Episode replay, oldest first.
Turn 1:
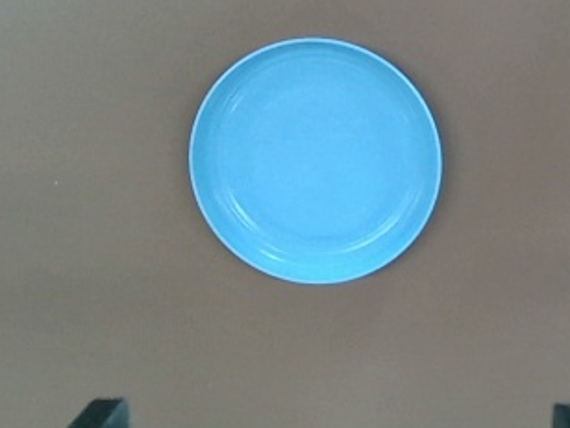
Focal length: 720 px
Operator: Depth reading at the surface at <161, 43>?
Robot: 58.5 centimeters
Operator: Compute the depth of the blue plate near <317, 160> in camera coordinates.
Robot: 58.5 centimeters
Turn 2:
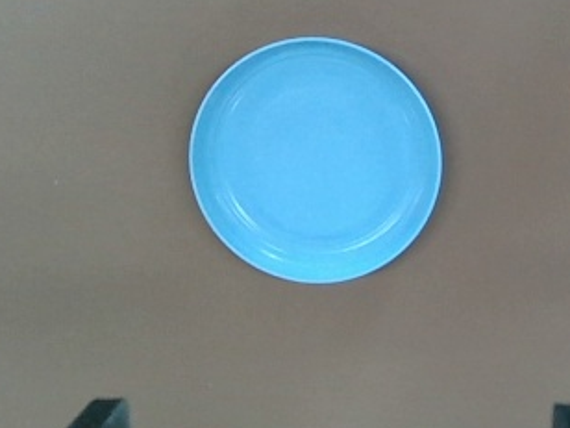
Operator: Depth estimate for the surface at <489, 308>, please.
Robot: 60.4 centimeters
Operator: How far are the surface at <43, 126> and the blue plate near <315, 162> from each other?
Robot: 22.7 centimeters
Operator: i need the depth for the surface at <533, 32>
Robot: 53.2 centimeters
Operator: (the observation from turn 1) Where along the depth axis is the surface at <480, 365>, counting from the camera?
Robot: 62.1 centimeters
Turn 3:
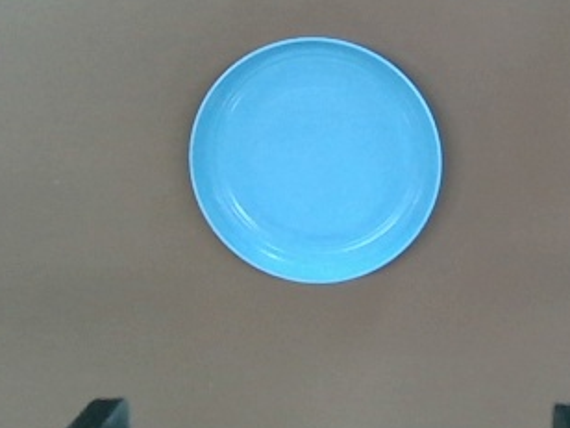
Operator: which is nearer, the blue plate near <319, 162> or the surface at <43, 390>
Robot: The blue plate near <319, 162>
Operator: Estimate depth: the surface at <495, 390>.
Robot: 62.6 centimeters
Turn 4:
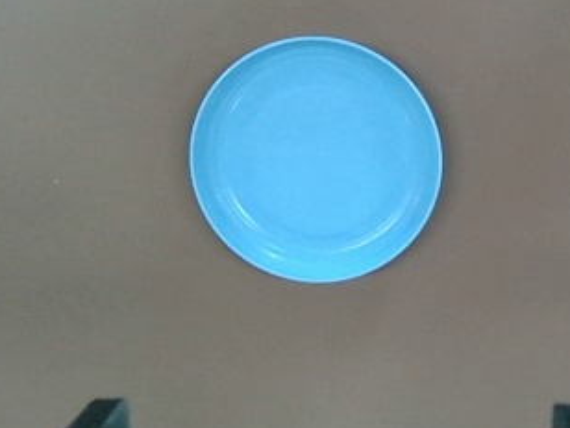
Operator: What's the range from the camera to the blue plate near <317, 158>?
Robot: 58.4 centimeters
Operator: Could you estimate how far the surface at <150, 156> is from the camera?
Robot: 61.3 centimeters
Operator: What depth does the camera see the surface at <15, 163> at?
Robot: 63.4 centimeters
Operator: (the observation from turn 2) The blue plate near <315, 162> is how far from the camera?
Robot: 58.5 centimeters
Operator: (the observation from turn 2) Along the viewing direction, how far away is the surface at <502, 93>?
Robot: 55.0 centimeters
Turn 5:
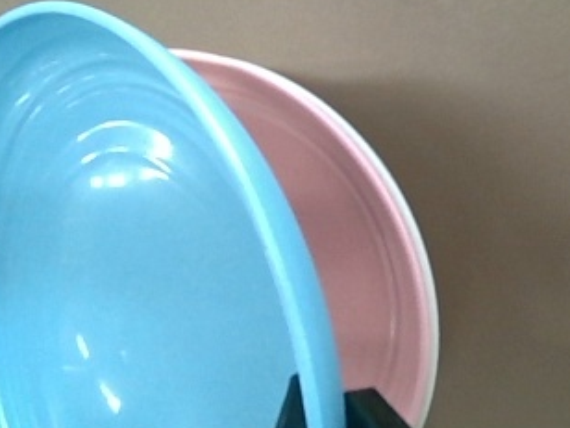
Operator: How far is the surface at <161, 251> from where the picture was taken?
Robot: 20.0 centimeters
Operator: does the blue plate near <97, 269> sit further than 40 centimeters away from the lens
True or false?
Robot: False
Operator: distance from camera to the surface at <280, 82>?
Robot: 26.5 centimeters
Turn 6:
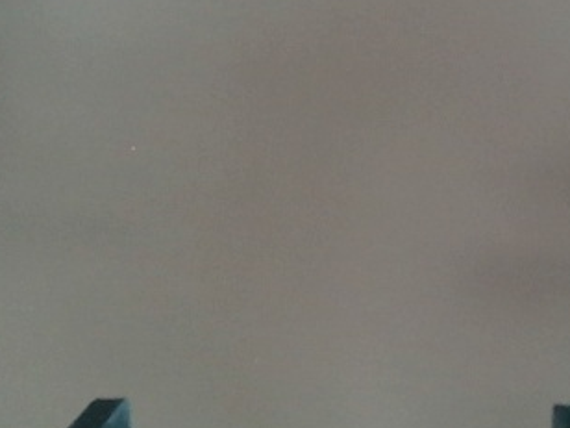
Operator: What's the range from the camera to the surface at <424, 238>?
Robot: 61.4 centimeters
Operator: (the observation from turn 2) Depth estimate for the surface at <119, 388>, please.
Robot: 68.3 centimeters
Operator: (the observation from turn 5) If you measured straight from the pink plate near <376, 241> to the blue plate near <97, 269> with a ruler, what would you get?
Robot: 9.6 centimeters
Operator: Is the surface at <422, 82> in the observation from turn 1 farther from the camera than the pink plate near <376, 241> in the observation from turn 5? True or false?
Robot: True
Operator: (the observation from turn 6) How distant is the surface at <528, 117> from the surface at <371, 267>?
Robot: 18.8 centimeters
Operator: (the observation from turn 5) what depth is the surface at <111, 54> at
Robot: 18.7 centimeters
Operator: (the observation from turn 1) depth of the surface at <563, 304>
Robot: 59.3 centimeters
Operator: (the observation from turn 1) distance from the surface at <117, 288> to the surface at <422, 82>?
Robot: 31.7 centimeters
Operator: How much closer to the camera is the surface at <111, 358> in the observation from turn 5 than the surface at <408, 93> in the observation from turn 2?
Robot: 33.2 centimeters
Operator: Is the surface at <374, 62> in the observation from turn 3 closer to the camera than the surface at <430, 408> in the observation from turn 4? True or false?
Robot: True
